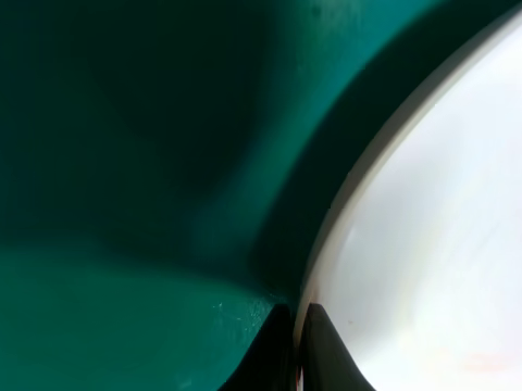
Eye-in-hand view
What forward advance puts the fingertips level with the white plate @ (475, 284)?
15 mm.
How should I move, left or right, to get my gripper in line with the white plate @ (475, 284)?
Right.
